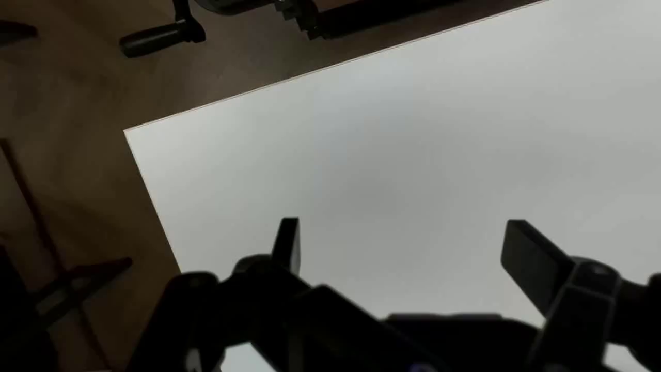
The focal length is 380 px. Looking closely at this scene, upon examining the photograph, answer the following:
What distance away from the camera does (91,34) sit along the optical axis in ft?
4.218

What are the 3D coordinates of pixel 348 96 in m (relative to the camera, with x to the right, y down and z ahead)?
(0.019, -0.104, 0.431)

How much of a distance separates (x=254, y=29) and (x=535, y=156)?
3.403 feet

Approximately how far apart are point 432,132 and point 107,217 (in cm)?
143.8

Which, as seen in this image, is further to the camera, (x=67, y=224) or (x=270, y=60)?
(x=67, y=224)

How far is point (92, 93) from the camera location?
133.9 centimetres

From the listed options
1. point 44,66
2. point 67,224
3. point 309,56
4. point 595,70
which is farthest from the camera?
point 67,224

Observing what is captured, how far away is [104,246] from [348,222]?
54.90 inches

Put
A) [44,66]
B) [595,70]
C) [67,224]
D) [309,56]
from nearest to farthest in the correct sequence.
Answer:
[595,70]
[309,56]
[44,66]
[67,224]

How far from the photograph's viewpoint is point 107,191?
1435 millimetres

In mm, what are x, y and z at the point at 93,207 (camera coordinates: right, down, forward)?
(-918, 75, 1460)

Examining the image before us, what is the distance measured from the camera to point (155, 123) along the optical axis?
46.4cm

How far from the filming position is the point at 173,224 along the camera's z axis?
1.648 ft

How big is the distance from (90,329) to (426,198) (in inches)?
68.68

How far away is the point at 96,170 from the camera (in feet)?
4.649

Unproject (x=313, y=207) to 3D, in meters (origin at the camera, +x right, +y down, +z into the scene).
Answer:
(-0.024, 0.025, 0.473)

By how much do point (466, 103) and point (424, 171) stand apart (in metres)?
0.088

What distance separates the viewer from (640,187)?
423 millimetres

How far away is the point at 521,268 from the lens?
14.5cm

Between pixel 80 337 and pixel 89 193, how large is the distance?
67.3cm

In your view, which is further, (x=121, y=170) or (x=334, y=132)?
(x=121, y=170)

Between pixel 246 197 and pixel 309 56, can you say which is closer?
pixel 246 197

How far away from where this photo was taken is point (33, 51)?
132.5 centimetres
